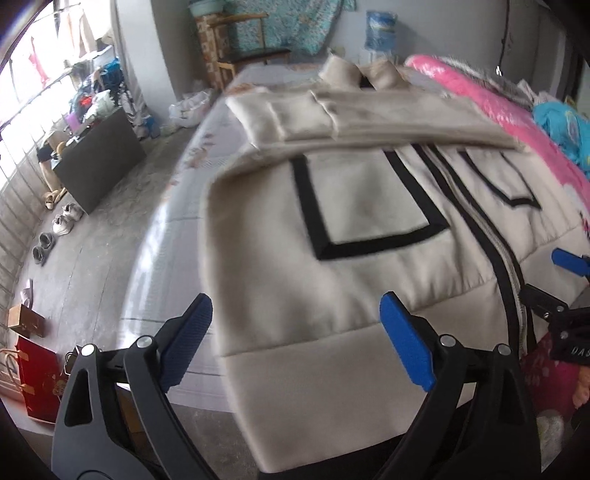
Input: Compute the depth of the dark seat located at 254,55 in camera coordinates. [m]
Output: 1.025 metres
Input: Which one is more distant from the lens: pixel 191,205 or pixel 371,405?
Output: pixel 191,205
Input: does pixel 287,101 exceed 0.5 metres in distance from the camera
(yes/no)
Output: no
